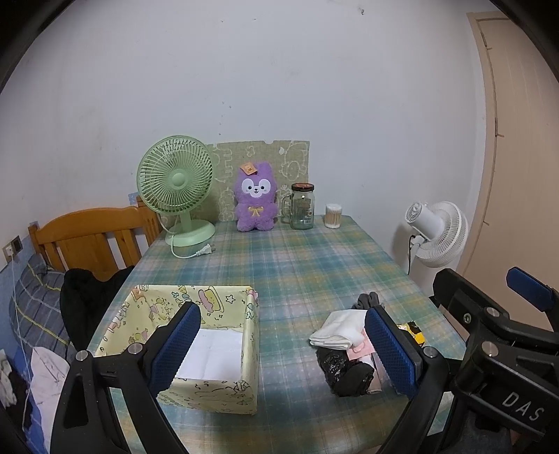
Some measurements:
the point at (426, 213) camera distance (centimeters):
65.6
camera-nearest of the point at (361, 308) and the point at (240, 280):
point at (361, 308)
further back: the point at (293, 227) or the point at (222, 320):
point at (293, 227)
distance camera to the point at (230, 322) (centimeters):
30.7
